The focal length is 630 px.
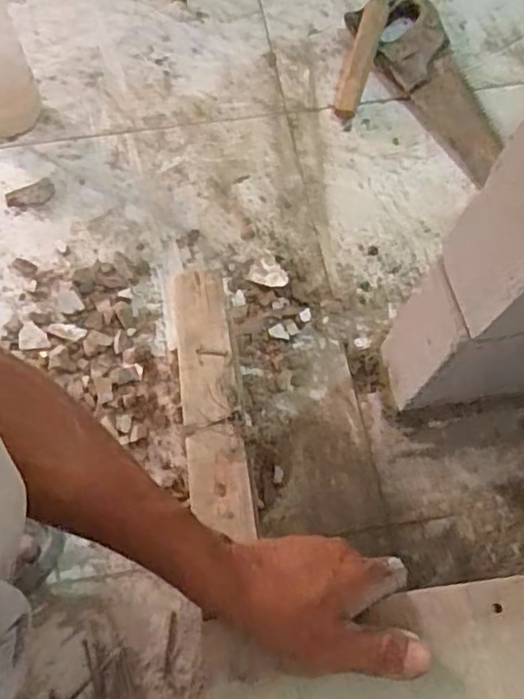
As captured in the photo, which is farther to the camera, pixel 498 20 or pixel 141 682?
pixel 498 20

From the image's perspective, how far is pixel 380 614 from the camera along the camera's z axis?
38.2 cm

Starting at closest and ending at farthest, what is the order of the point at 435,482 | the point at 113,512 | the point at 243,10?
the point at 113,512 → the point at 435,482 → the point at 243,10

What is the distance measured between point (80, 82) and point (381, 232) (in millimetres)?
430

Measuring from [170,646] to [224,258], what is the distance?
1.263 feet

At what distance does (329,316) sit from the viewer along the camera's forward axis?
673 mm

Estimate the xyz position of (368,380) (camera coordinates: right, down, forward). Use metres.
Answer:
(0.108, 0.031, 0.651)

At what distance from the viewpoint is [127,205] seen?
2.335 ft

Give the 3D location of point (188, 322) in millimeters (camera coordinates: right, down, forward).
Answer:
(-60, -22, 517)

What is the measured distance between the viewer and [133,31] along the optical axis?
829 millimetres

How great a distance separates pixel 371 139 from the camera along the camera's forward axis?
0.765m

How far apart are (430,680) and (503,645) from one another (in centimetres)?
4.8

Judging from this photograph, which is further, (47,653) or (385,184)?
(385,184)

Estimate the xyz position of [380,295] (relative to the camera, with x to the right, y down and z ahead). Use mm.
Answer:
(127, -59, 684)

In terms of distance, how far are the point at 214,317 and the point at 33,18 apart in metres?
0.578

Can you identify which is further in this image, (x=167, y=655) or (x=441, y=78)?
(x=441, y=78)

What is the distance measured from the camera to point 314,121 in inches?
30.49

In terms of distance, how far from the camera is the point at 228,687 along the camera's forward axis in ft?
1.206

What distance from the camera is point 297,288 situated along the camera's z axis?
67.9 cm

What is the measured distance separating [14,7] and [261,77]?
35.3 cm

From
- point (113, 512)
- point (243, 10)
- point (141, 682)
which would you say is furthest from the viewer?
point (243, 10)

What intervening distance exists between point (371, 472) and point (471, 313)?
235 mm

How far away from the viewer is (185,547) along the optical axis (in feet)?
1.156
